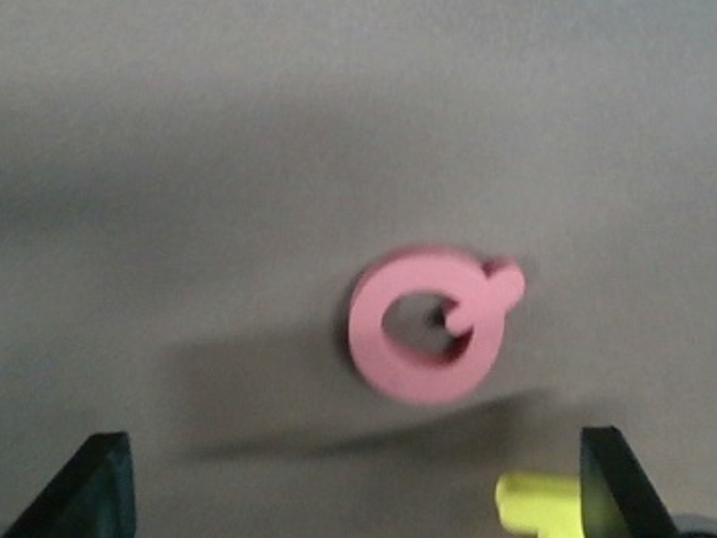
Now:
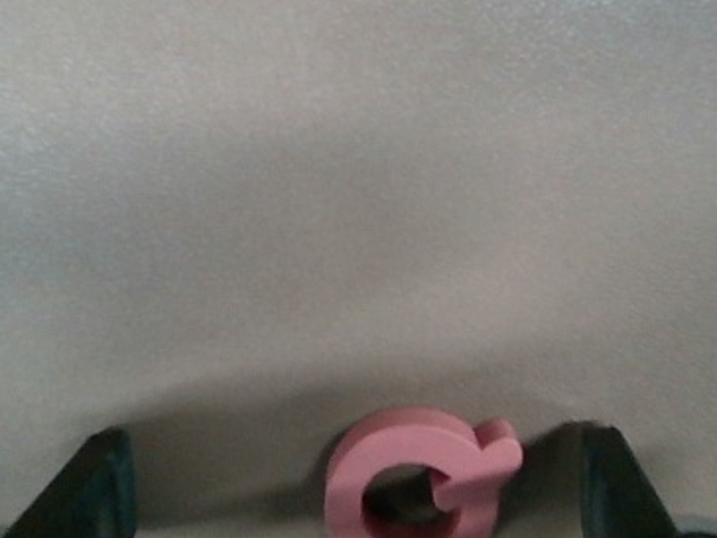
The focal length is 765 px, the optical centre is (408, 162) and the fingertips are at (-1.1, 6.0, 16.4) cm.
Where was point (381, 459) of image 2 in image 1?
[398, 287]
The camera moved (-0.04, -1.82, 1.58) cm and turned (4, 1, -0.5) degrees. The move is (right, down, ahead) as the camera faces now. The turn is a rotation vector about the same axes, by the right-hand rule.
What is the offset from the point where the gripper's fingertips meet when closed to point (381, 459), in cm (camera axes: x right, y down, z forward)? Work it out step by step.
In image 1: (398, 287)
Lens distortion: small
With the camera's turn undone = (398, 287) rotated by (-4, -1, 0.5) degrees = (383, 342)
Parallax in y = 342 - 459 = -117 px
Pixels from centre = 342 - 162 = 180 px
Depth = (focal length × move down - pixels from centre × move ahead) / parallax = (765 × (-1.82) - 180 × 1.58) / (-117) = (-1392.3 - 284.4) / (-117) = -1676.7 / (-117) = 14.3 cm
Right of the camera = (x - centre x) × depth / focal length = (381 - 408) × 14.3 / 765 = -0.5 cm
Down from the camera = (y - centre y) × depth / focal length = (459 - 162) × 14.3 / 765 = 5.6 cm
From the fingertips = (right, down, depth) - fingertips = (-0.5, 5.6, 14.3) - (-1.1, 6.0, 16.4) = (0.6, -0.4, -2.1) cm
Would the fingertips close on that exact spot? yes
